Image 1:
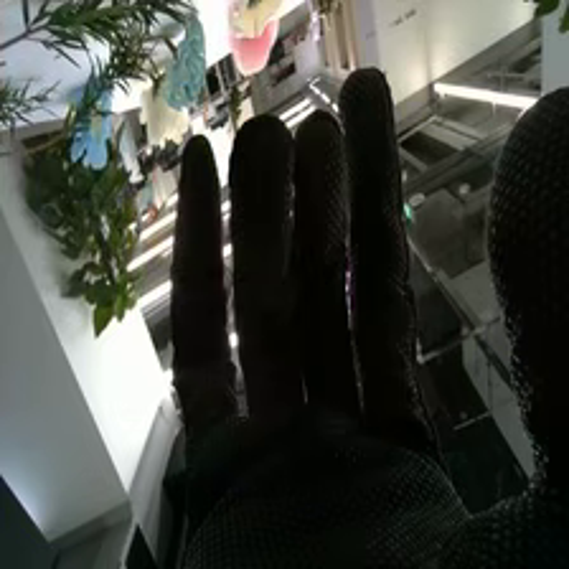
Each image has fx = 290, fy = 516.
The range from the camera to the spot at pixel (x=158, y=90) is 11.6 inches.
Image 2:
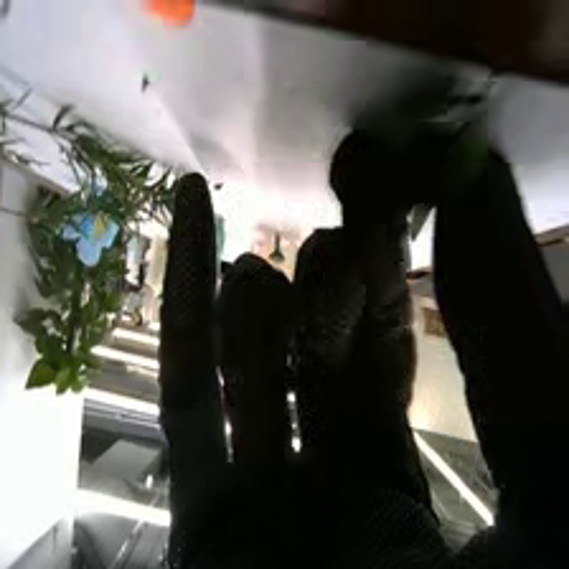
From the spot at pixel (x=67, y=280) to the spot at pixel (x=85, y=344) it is 15.7 inches.
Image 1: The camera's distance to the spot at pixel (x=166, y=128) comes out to 11.7 inches.
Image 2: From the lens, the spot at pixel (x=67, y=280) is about 112.2 inches away.
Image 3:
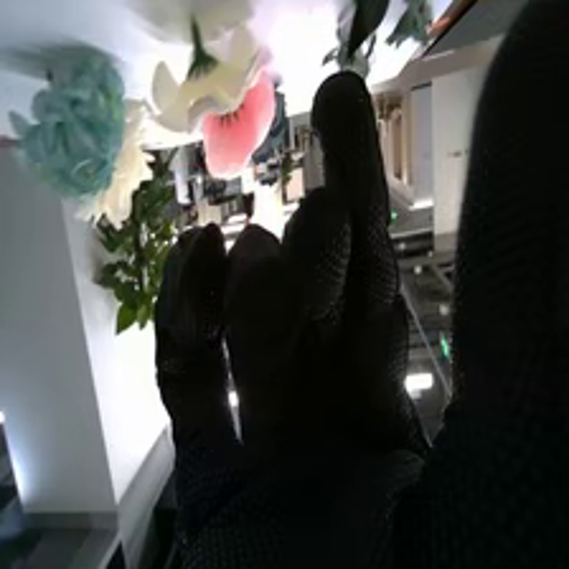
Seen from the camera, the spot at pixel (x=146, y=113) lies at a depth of 8.0 inches.
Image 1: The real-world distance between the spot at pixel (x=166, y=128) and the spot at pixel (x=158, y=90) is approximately 0.9 inches.
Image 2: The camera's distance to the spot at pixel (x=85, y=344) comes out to 116.4 inches.
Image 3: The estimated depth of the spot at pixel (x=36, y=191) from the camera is 103.0 inches.
